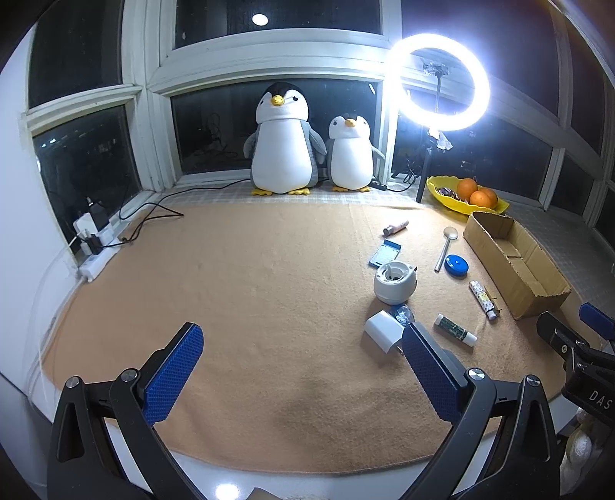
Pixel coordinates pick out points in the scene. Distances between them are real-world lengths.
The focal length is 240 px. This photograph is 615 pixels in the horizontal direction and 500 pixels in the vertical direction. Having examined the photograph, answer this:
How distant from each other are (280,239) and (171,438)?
0.372 metres

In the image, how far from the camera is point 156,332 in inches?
10.79

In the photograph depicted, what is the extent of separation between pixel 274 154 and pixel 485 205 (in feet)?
1.916

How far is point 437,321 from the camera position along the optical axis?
0.277 metres

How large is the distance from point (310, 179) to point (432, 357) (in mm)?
576

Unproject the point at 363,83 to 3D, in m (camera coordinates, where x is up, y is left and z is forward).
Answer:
(0.488, -0.171, 0.524)

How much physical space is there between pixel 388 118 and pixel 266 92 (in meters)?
0.337

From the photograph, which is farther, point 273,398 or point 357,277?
point 357,277

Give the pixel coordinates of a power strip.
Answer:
(97, 263)

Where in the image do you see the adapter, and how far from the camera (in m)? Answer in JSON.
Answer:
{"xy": [384, 330], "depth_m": 0.259}

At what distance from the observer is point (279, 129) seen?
512mm

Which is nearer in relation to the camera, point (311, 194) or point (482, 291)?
point (482, 291)

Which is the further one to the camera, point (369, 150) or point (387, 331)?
point (369, 150)

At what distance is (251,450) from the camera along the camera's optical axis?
0.170m

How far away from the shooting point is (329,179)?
2.032 ft

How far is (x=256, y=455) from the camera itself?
167 mm

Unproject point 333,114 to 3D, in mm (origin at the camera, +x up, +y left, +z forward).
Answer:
(406, -87, 592)

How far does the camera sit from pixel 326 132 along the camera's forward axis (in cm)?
62.0

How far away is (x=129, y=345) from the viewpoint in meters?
0.251
